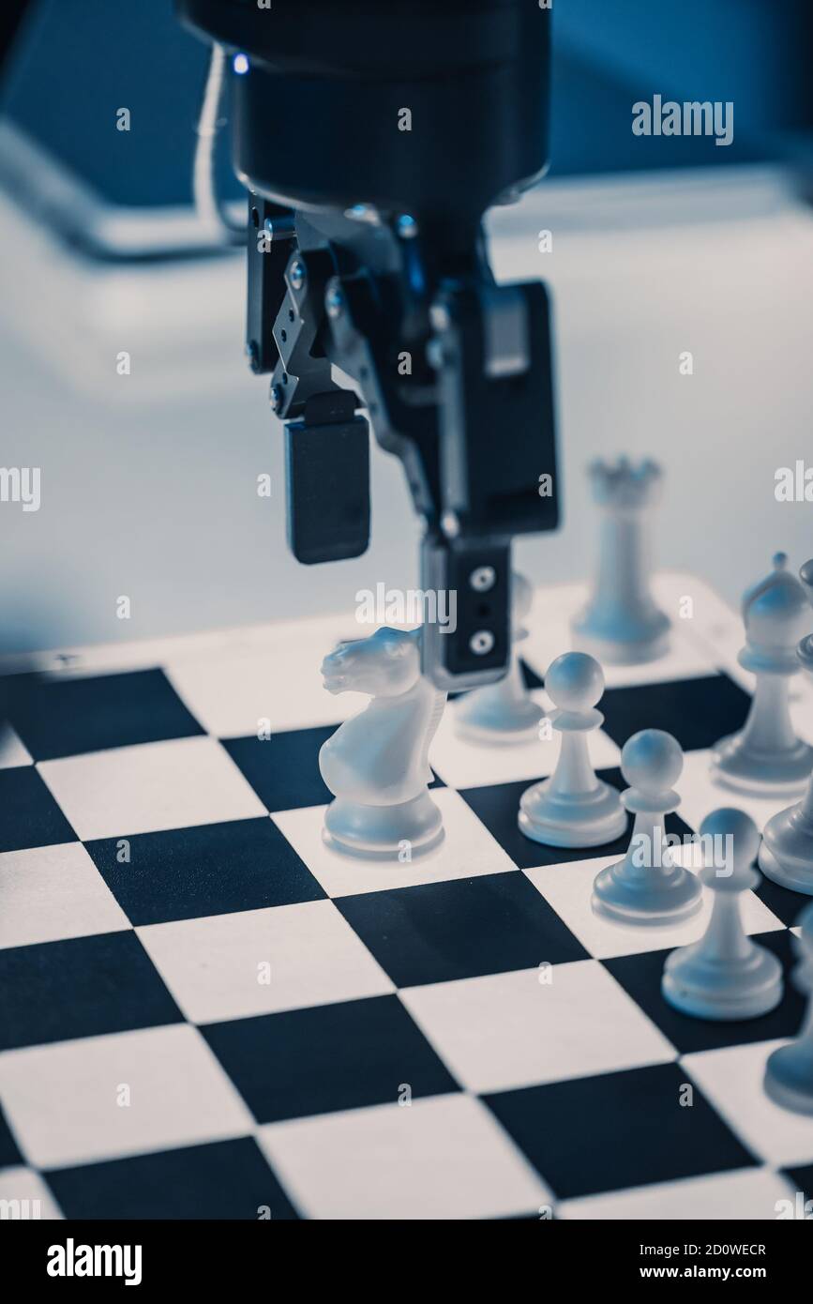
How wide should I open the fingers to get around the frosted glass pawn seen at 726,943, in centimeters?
2.4 centimeters
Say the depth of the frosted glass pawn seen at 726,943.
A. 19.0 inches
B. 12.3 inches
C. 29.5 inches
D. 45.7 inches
C
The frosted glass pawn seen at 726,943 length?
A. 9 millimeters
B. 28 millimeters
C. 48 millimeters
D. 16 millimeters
C
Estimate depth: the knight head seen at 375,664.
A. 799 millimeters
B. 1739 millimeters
A
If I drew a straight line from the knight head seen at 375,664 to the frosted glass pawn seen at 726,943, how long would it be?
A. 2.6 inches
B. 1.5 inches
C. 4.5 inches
C
